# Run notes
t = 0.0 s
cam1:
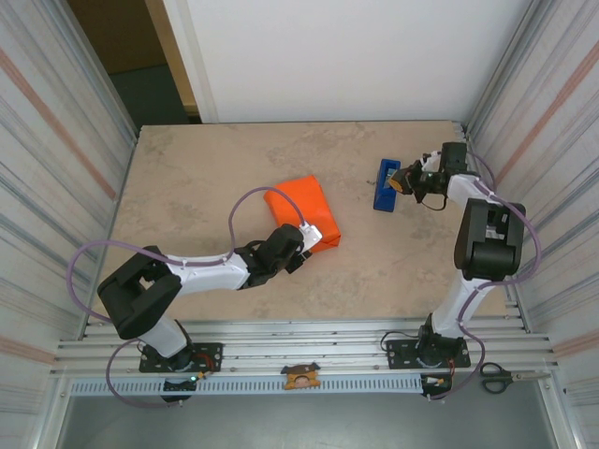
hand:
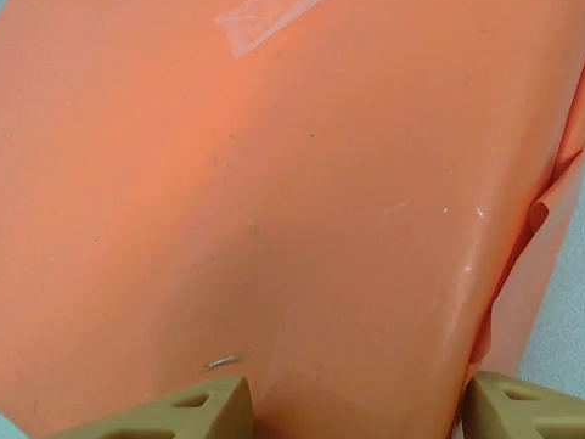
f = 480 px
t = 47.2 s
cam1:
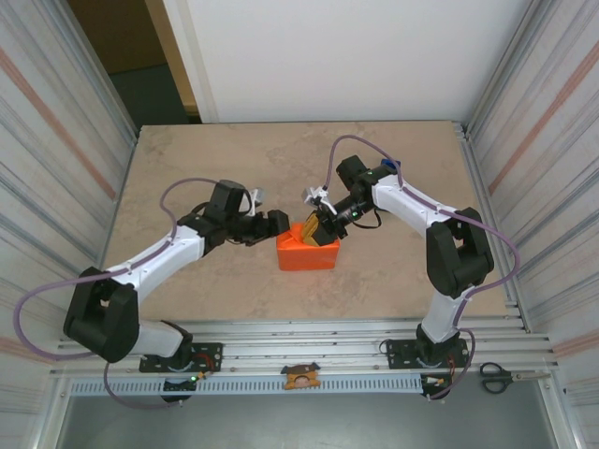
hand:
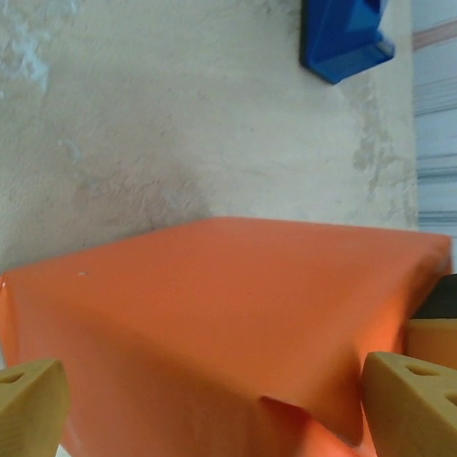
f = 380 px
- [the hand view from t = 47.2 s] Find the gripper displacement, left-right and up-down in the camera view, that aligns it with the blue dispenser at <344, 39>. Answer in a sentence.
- Jog 11.6 cm right and 7.8 cm up.
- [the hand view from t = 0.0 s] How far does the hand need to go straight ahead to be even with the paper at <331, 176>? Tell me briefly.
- About 2.6 cm along the axis.
